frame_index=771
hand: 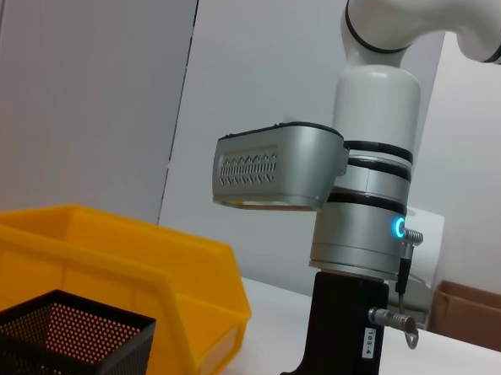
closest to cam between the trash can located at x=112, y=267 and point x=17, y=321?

point x=17, y=321

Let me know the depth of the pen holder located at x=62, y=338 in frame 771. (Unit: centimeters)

32.8 centimeters

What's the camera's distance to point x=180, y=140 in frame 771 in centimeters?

88.0 centimeters

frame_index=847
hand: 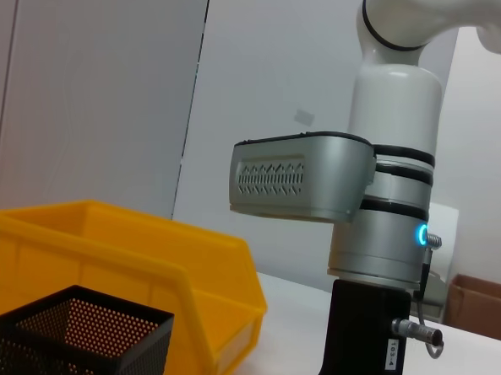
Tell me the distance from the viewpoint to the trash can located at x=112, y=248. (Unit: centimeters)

39.2 centimeters

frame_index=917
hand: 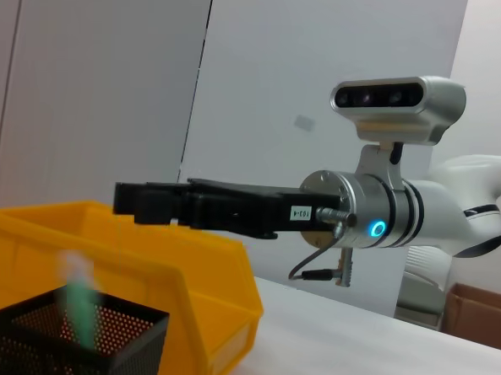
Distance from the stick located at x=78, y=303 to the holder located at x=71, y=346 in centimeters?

7.5 centimeters

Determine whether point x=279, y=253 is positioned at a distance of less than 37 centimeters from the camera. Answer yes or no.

no

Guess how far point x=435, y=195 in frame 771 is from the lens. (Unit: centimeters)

267.6 centimeters

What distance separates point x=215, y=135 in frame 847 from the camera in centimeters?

87.0 centimeters

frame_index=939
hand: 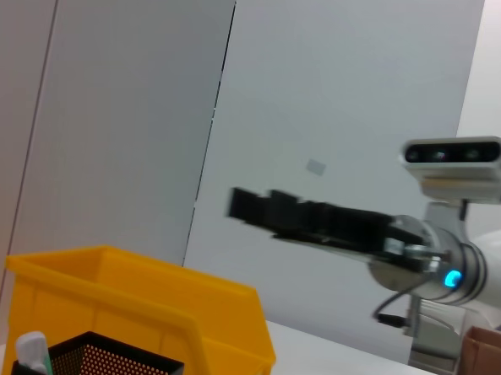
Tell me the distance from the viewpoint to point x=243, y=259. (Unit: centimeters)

88.3 centimeters

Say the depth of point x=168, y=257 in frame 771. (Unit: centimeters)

51.1 centimeters

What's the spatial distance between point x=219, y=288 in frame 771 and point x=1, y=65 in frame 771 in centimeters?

30.3 centimeters

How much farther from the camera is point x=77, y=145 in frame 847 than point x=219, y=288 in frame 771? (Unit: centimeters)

12.1 centimeters

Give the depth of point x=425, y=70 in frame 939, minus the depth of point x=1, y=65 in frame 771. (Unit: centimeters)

29.5 centimeters

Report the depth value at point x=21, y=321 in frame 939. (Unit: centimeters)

43.8 centimeters

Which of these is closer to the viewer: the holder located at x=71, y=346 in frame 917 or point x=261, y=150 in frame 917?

the holder located at x=71, y=346 in frame 917

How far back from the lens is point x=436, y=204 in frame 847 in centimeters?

261.9 centimeters

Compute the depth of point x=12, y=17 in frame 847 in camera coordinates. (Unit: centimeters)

49.3 centimeters

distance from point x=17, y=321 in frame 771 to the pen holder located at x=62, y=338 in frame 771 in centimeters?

3.9 centimeters

